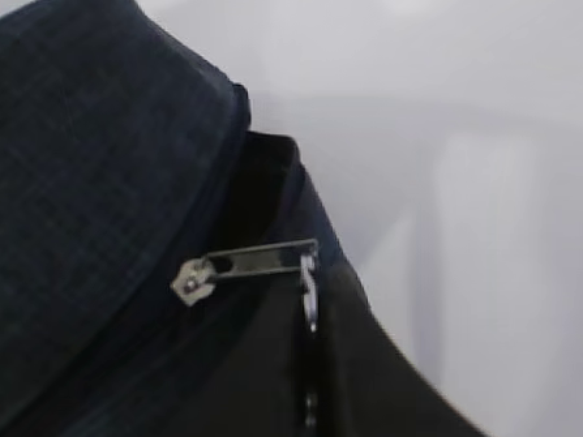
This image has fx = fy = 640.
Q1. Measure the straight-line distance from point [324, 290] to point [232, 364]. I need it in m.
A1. ~0.026 m

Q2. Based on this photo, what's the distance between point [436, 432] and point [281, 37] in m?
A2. ~0.252 m

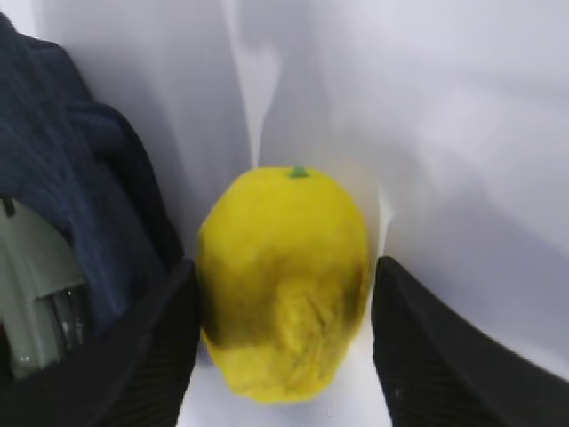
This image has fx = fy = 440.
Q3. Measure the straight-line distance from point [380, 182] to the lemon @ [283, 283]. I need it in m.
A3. ~0.046 m

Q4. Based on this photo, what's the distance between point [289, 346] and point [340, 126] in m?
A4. ~0.069 m

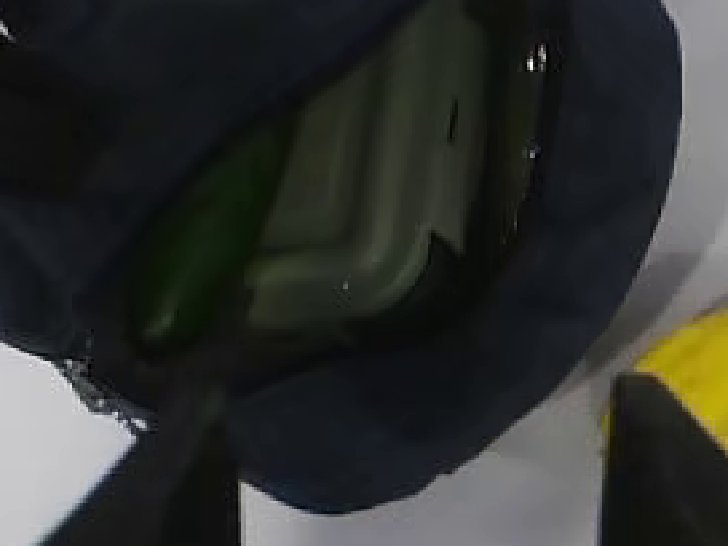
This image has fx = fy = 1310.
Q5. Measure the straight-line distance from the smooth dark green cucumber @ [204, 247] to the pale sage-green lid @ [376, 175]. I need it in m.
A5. ~0.058 m

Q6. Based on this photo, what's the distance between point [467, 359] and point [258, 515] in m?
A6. ~0.136 m

